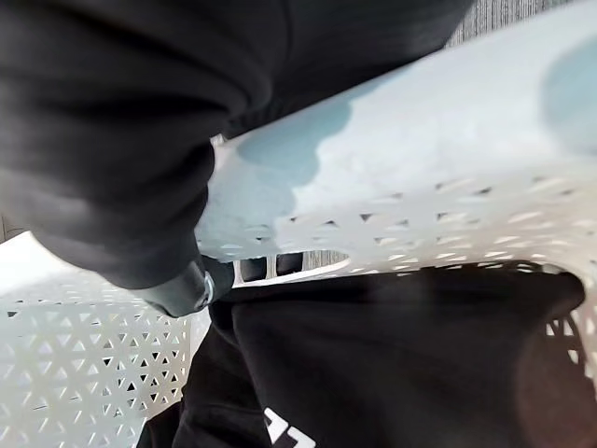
The distance from the camera to the spot at (555, 417) exceeds that to the spot at (425, 167) by 67 millimetres.
The distance between the lens and the spot at (433, 433) is 120 millimetres.
The distance from the camera to the black garment at (392, 355) is 134 millimetres.
From where the picture was taken, the spot at (160, 249) is about 61 millimetres away.
The distance of the spot at (160, 249) from the black garment at (392, 355) is about 119 millimetres.
As far as I can tell, the spot at (510, 322) is 130 millimetres from the camera.
